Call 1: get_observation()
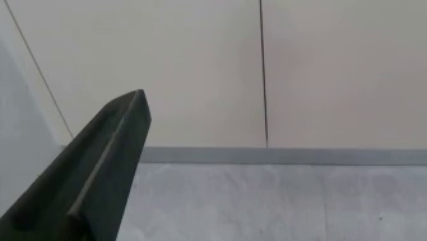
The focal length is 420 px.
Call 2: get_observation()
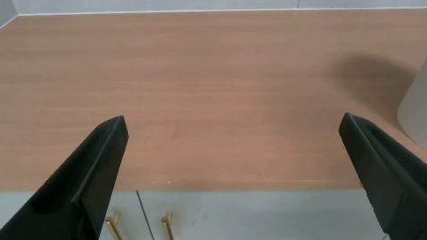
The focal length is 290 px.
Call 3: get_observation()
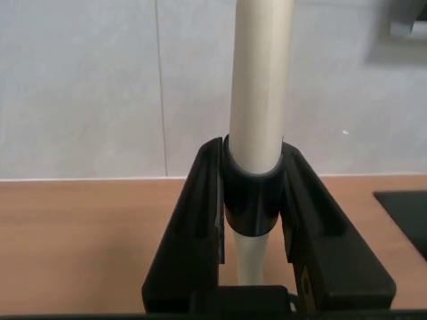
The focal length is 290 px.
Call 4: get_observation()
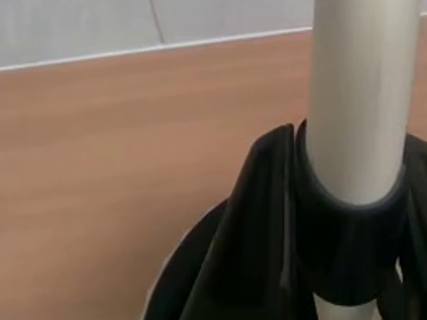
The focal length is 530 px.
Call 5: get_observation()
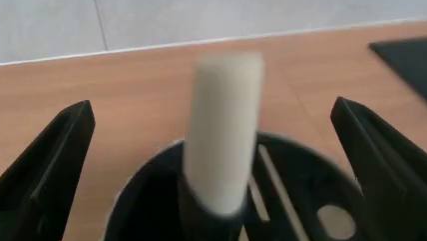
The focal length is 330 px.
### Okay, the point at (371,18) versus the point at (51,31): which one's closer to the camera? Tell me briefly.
The closer one is the point at (51,31).

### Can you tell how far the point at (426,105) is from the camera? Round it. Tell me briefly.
Looks like 56 cm.

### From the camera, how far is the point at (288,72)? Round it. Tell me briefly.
Maybe 61 cm.

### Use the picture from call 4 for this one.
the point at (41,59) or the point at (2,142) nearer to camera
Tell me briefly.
The point at (2,142), it seems.

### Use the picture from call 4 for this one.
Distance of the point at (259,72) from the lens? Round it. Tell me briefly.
I'd estimate 58 cm.

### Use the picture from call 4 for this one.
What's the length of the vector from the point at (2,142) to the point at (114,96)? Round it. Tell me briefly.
About 12 cm.

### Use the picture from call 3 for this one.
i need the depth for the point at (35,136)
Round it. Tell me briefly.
About 66 cm.

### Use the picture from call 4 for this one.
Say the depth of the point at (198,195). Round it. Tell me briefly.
Roughly 46 cm from the viewpoint.

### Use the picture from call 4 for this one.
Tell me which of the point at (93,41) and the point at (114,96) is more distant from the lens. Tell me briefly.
The point at (93,41) is more distant.

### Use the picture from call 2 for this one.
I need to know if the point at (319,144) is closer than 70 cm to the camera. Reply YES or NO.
YES

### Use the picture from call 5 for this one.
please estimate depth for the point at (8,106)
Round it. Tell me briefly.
About 49 cm.

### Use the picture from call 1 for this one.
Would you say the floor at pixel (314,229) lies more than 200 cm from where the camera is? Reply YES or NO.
NO

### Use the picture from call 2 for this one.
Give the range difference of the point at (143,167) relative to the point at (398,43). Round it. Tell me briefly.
Just about -27 cm.

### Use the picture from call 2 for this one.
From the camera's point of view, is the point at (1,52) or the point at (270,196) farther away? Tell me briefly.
The point at (1,52), I'd say.

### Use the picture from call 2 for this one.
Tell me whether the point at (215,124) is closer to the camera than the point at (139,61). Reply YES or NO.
YES

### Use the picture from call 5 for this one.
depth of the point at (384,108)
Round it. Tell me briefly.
Looks like 55 cm.

